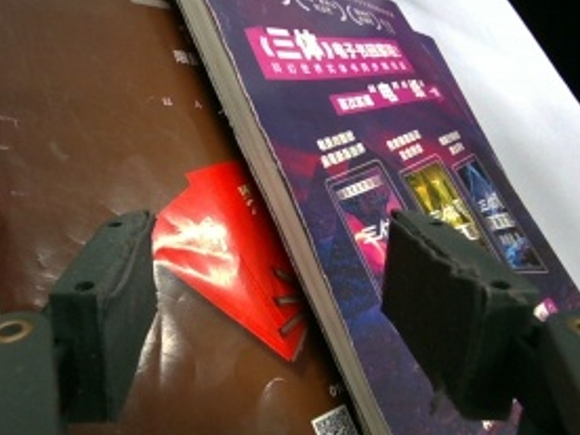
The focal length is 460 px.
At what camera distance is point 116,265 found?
0.073m

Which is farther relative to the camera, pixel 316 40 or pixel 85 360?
pixel 316 40

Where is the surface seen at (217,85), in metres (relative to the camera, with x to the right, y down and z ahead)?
(-0.027, -0.049, 0.165)

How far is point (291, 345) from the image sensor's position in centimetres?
14.7

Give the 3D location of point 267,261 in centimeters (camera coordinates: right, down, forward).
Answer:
(-0.8, 1.5, 15.6)

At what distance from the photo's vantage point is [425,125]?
0.243 m

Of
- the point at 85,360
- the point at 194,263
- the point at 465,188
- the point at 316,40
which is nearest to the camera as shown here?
the point at 85,360

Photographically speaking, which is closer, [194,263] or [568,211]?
[194,263]

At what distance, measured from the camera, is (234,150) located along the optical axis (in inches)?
6.73

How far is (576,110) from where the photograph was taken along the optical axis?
1.731 feet

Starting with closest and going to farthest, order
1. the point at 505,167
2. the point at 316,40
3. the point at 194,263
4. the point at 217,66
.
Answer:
1. the point at 194,263
2. the point at 217,66
3. the point at 316,40
4. the point at 505,167

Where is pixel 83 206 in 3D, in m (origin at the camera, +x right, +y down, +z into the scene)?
(-0.059, -0.003, 0.123)

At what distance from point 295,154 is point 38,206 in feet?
0.280

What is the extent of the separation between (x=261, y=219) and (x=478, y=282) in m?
0.096

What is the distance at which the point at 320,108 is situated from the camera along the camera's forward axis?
18.9cm

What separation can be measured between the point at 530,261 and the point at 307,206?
0.483ft

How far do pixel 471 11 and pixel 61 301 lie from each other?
0.505 meters

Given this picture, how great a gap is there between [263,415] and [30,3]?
152mm

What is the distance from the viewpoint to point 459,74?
35.9 centimetres

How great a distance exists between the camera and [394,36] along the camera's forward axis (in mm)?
277

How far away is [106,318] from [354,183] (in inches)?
5.05

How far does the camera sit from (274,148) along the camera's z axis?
0.505ft

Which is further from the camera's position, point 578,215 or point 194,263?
point 578,215
